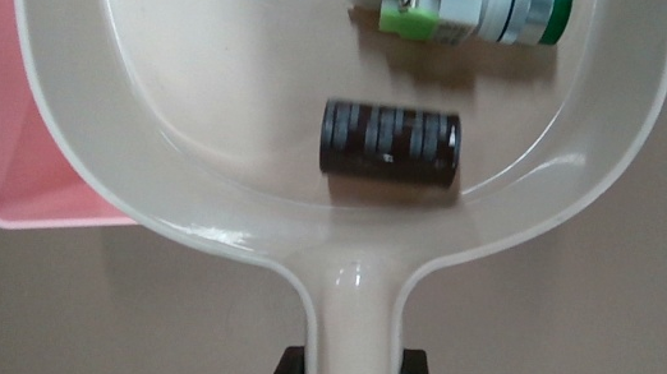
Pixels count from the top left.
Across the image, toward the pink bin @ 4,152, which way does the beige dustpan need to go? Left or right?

Left.

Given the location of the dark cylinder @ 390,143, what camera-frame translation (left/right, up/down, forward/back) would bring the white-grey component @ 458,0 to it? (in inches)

Left: 1 inch, down: 2 inches, forward: 0 inches.

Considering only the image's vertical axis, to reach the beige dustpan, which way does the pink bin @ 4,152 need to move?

Up.

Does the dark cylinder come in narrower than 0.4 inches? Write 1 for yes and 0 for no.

0

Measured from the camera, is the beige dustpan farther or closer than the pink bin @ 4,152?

Closer.

